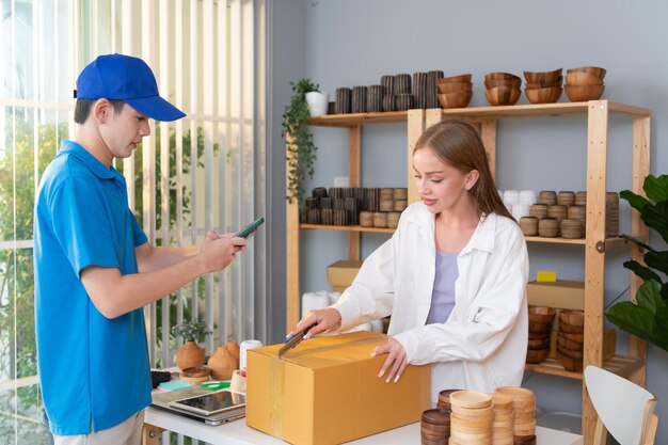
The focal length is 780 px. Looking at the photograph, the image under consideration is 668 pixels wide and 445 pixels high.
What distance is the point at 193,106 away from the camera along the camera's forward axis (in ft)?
13.5

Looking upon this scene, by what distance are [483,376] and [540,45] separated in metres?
2.24

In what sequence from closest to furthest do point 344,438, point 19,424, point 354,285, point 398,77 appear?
point 344,438, point 354,285, point 19,424, point 398,77

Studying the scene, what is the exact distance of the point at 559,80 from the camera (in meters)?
3.54

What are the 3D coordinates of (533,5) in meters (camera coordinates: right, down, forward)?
(1.02, -1.11, 3.97)

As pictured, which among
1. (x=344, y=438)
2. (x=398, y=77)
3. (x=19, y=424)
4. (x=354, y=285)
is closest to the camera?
(x=344, y=438)

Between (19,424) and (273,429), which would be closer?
(273,429)

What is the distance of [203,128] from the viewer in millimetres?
4195

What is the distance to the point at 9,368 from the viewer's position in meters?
3.31

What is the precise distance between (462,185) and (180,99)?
215cm

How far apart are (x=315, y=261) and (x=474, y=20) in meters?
1.76

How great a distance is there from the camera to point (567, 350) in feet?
11.4

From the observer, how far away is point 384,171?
4598 millimetres

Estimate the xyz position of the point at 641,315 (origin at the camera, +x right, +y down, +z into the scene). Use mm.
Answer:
(1253, 378, 3156)

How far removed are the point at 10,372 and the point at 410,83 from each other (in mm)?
2341

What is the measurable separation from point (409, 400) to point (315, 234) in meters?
2.86

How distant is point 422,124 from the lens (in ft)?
12.6

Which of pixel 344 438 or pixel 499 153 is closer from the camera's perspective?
pixel 344 438

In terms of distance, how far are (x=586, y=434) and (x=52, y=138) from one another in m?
2.66

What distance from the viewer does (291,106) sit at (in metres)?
4.27

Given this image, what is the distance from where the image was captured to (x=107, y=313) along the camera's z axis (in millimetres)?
1862

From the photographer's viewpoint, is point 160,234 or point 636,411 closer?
point 636,411

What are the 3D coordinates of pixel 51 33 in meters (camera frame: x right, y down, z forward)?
(-1.23, -0.83, 3.39)
